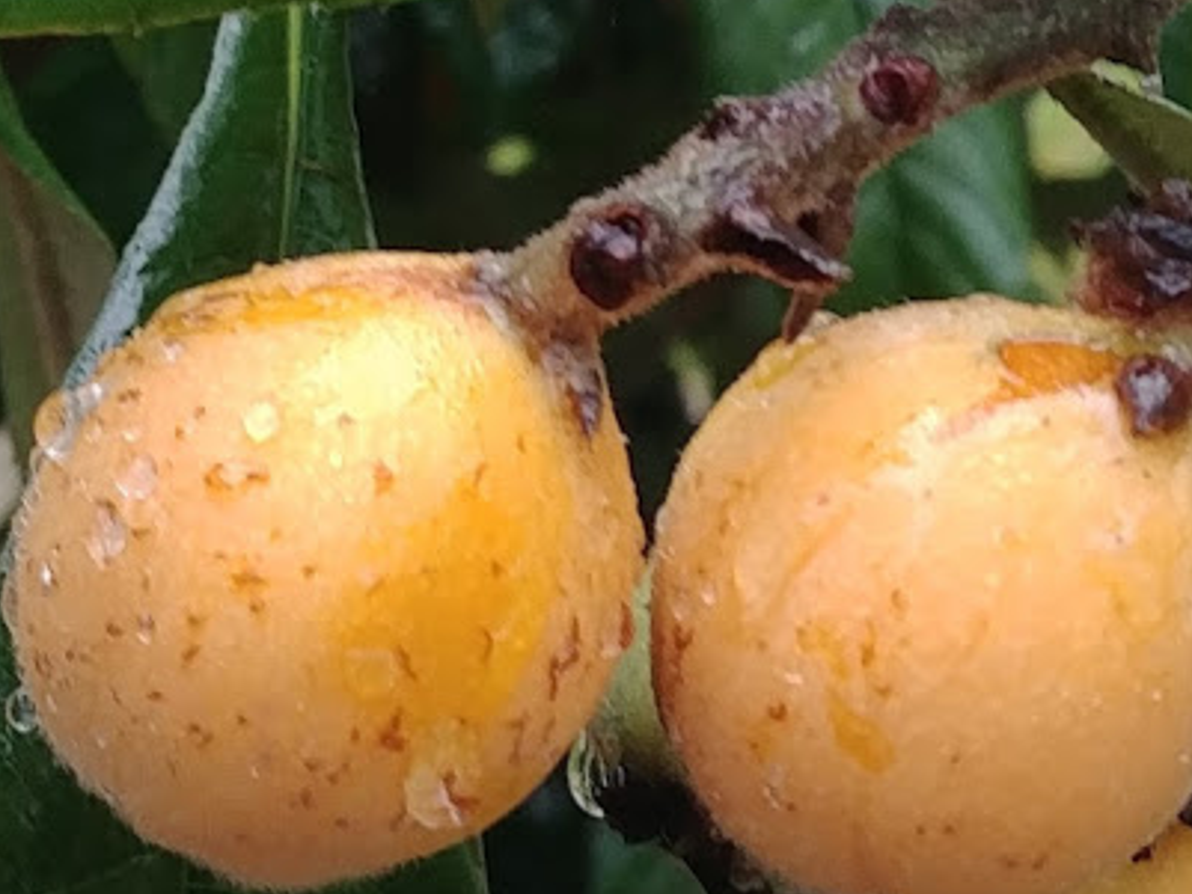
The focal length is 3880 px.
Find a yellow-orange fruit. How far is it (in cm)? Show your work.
Position in the image: (322, 565)
Endpoints: (102, 791), (542, 346)
Span in pixels = sqrt((542 - 102)^2 + (791 - 346)^2) = 626 px
Physical span ≈ 3.5 cm
Distance from the camera = focal length * physical span / span in pixels = 3880 * 3.5 / 626 = 21.7 cm
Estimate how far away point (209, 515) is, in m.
0.21
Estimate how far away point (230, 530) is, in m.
0.21
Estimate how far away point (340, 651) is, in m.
0.21
